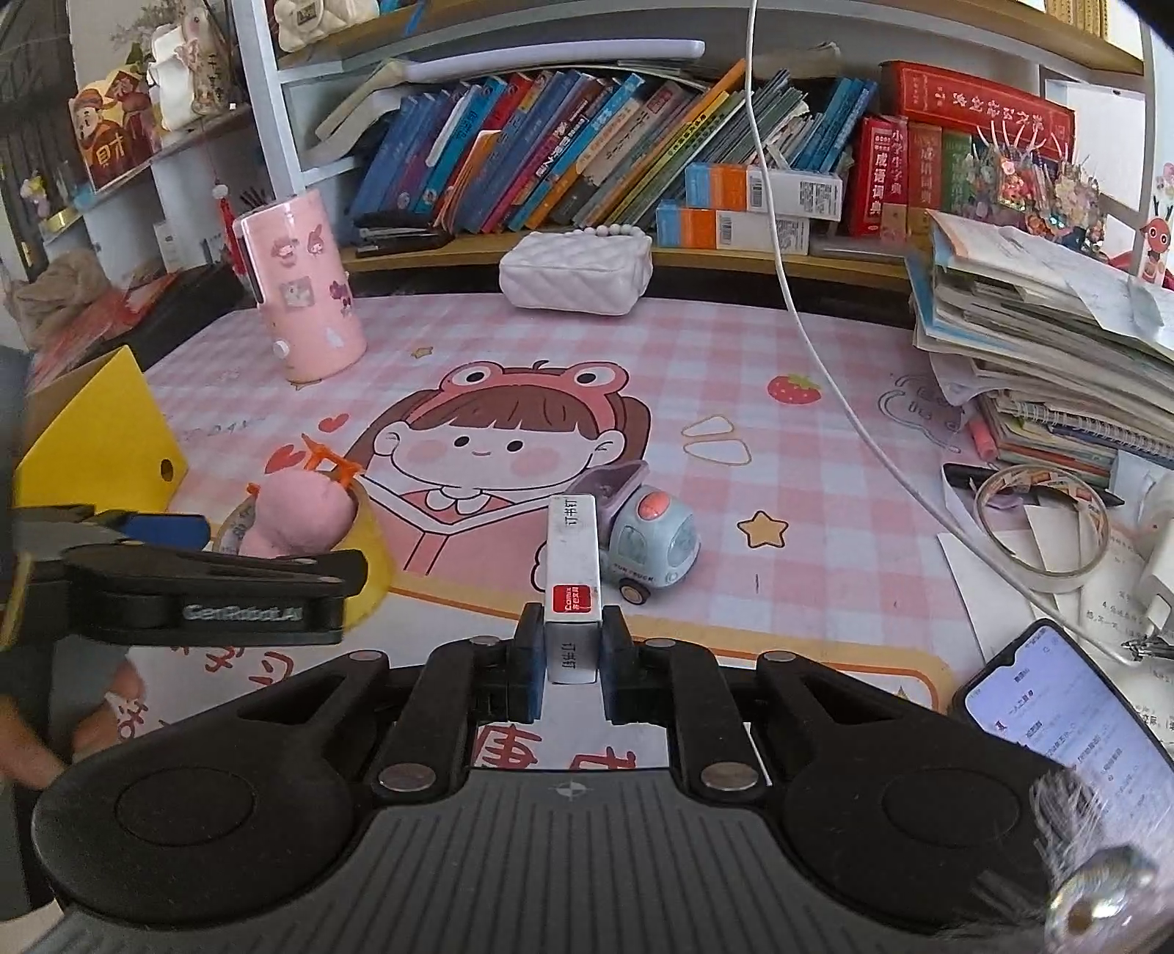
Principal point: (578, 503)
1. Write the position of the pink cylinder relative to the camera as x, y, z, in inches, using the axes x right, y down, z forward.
(-8.4, -7.0, 14.6)
